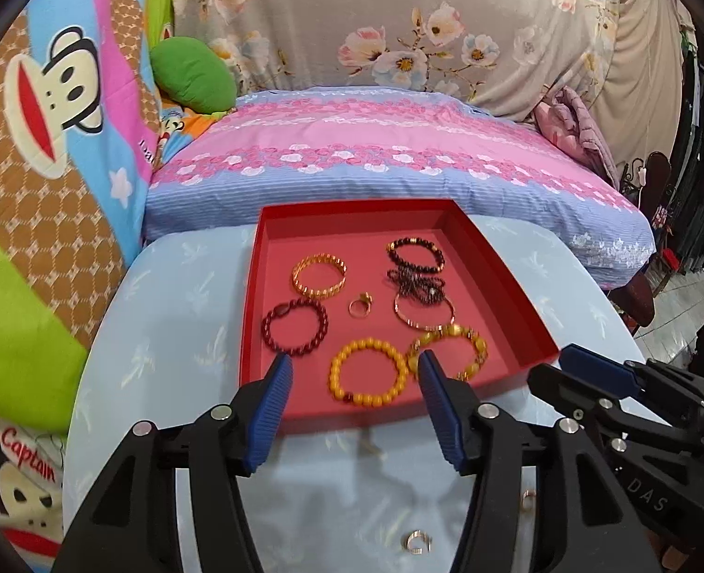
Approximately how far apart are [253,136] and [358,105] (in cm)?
41.5

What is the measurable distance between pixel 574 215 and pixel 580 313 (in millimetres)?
289

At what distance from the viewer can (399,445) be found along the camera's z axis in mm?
184

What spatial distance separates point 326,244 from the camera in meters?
0.336

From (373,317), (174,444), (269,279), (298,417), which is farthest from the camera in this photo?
(269,279)

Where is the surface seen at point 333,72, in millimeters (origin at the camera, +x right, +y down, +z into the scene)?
(-72, -809, 863)

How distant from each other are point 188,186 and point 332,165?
0.763ft

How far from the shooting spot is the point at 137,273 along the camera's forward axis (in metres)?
0.293

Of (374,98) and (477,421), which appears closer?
(477,421)

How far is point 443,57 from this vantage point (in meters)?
0.803

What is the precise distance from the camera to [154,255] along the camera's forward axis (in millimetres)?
318

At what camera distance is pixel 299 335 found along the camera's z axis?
248 mm

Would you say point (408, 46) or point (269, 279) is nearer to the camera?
point (269, 279)

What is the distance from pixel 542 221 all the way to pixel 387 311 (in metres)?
0.394

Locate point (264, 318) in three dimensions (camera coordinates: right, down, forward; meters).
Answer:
(-0.079, 0.029, 0.251)

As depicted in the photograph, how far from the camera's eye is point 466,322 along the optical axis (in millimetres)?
264

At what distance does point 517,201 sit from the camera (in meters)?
0.427

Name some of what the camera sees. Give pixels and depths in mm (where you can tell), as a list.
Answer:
- silver ring [416,542]
- round table [167,328]: 242 mm
- black bead bracelet [414,243]
- green cushion [193,79]: 540 mm
- orange bead bracelet [367,343]
- gold bangle [318,259]
